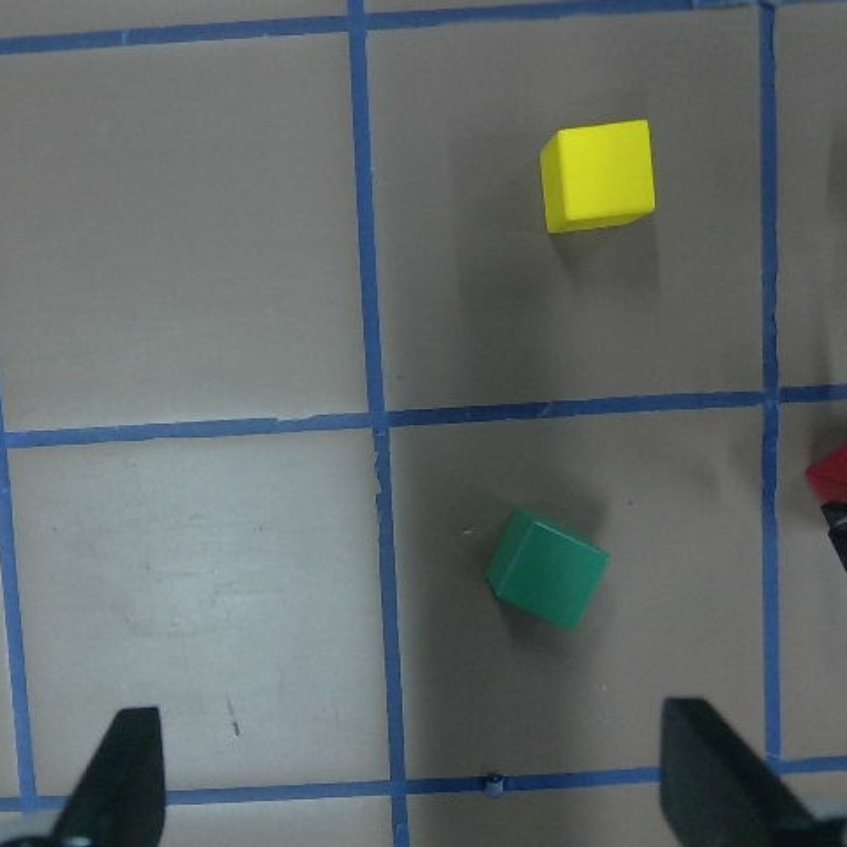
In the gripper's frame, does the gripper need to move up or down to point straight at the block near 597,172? Up
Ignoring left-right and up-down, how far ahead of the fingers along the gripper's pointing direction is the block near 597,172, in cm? Roughly 30.4 cm
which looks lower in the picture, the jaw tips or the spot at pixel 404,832 The spot at pixel 404,832
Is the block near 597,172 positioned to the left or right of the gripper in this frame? Right
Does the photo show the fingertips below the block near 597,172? Yes
